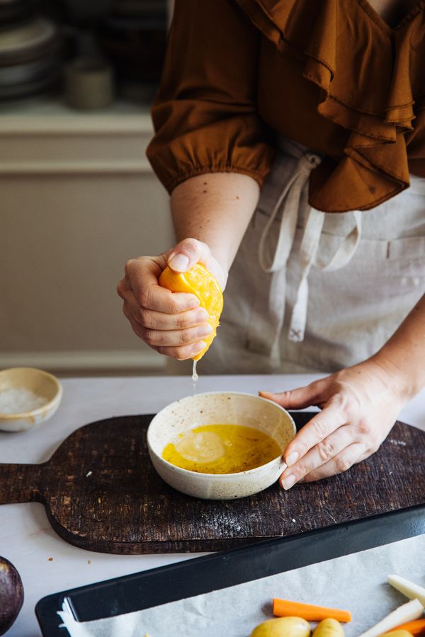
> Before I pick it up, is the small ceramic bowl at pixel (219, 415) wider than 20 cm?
No.
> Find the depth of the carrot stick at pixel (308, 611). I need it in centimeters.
It's about 95.9 cm away.
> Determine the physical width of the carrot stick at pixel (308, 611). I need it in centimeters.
Best guess: 1.4 cm.
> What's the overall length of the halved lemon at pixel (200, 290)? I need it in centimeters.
Best guess, 7.7 cm.
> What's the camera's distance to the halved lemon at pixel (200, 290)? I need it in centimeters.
It's about 103.7 cm away.
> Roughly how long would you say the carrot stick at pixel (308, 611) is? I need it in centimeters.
Around 6.7 cm long.
